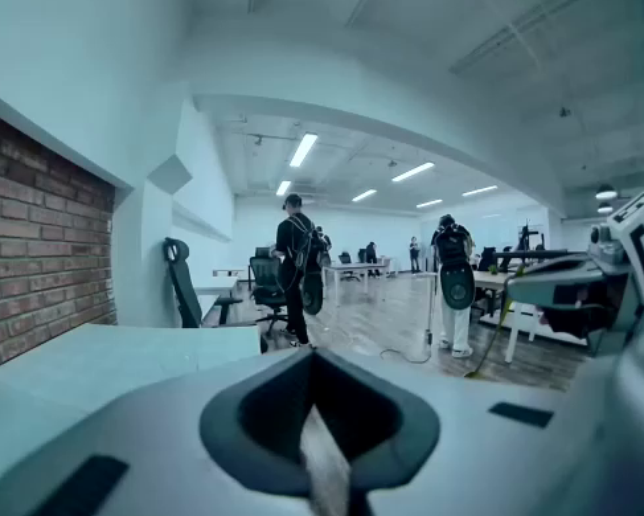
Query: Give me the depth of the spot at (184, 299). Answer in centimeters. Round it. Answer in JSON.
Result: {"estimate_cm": 98}
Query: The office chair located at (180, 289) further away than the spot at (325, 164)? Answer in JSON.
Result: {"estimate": false}
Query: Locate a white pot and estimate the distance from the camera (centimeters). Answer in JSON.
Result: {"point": null, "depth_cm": null}
